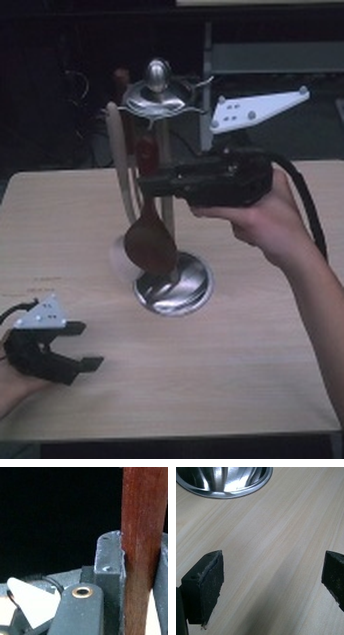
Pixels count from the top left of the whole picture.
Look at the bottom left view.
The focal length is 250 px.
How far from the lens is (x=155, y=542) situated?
3.33 inches

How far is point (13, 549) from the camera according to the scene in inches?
52.14

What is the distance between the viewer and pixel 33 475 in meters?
1.099

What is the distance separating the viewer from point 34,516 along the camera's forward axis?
1221 millimetres

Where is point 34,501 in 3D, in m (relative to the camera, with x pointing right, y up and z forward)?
(-0.223, 0.227, 1.172)

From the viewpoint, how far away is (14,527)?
1.247 meters

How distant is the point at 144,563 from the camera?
8.7 cm

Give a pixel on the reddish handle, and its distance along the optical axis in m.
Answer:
(145,481), 0.076 m

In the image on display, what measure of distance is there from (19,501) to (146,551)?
45.19 inches

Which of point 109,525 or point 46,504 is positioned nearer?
point 46,504

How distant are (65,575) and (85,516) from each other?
36.5cm

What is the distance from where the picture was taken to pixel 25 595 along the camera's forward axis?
322mm

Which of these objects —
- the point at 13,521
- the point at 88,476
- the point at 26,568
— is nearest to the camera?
the point at 88,476

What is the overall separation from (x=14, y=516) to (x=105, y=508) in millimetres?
428

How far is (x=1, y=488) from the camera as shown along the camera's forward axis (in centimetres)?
112.6

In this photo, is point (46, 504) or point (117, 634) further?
point (46, 504)

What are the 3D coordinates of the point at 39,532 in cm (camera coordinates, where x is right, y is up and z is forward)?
(-21.7, 9.1, 127.7)

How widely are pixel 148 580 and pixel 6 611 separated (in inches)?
12.23
